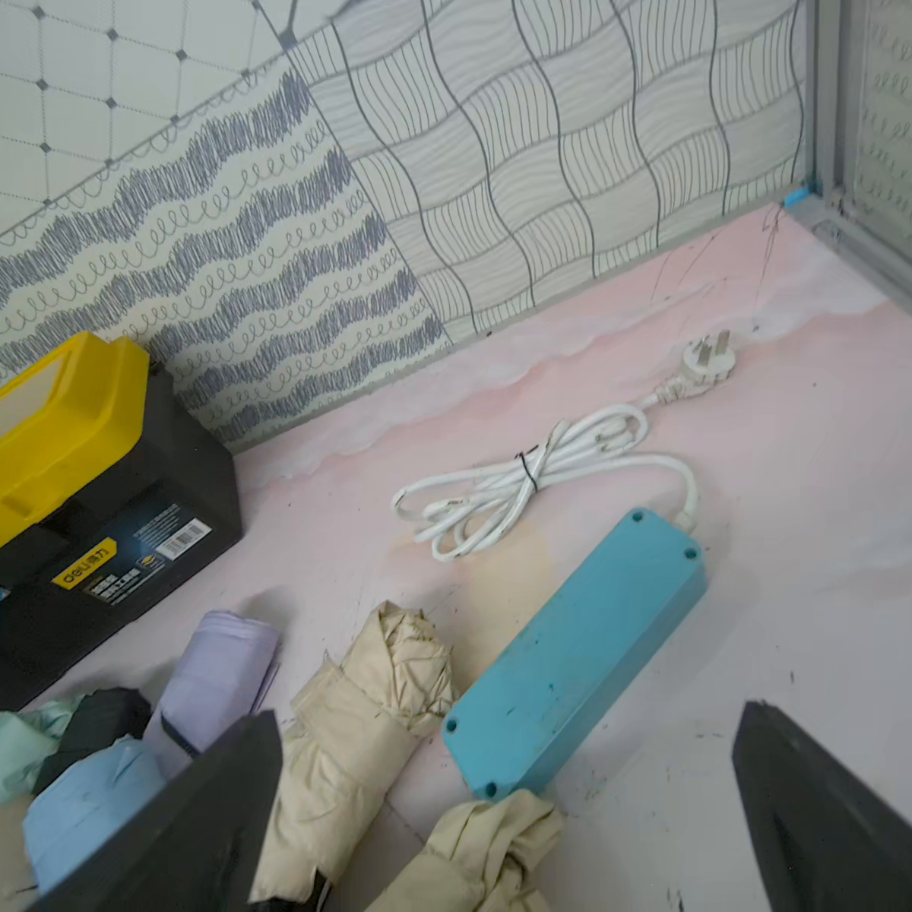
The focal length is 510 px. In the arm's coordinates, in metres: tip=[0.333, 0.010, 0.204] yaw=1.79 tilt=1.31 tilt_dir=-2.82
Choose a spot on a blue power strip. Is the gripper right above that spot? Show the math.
Blue power strip: pixel (575, 654)
Spot straight below the gripper: (667, 909)
Offset right in the picture ~ -0.020 m
Offset up in the picture ~ 0.089 m
Picture right, in the arm's axes = (cos(yaw), sin(yaw)) = (cos(1.79), sin(1.79)) = (-0.217, 0.976)
Picture up, in the arm's axes = (-sin(yaw), cos(yaw)) = (-0.976, -0.217)
Move = offset right * picture right + offset up * picture up = -0.020 * (-0.217, 0.976) + 0.089 * (-0.976, -0.217) = (-0.083, -0.039) m
Goal = tip + move = (0.333, 0.010) + (-0.083, -0.039) = (0.250, -0.029) m
Length of the move = sqrt((-0.083)**2 + (-0.039)**2) = 0.092 m
Lined up (within 0.02 m)? 0.092 >= 0.02, so no
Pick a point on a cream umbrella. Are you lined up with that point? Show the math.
Cream umbrella: pixel (355, 735)
Spot straight below the gripper: (667, 909)
Offset right in the picture ~ -0.134 m
Offset up in the picture ~ 0.063 m
Picture right, in the arm's axes = (cos(yaw), sin(yaw)) = (cos(1.79), sin(1.79)) = (-0.217, 0.976)
Picture up, in the arm's axes = (-sin(yaw), cos(yaw)) = (-0.976, -0.217)
Move = offset right * picture right + offset up * picture up = -0.134 * (-0.217, 0.976) + 0.063 * (-0.976, -0.217) = (-0.032, -0.144) m
Goal = tip + move = (0.333, 0.010) + (-0.032, -0.144) = (0.301, -0.134) m
Length of the move = sqrt((-0.032)**2 + (-0.144)**2) = 0.148 m
Lined up (within 0.02 m)? 0.148 >= 0.02, so no
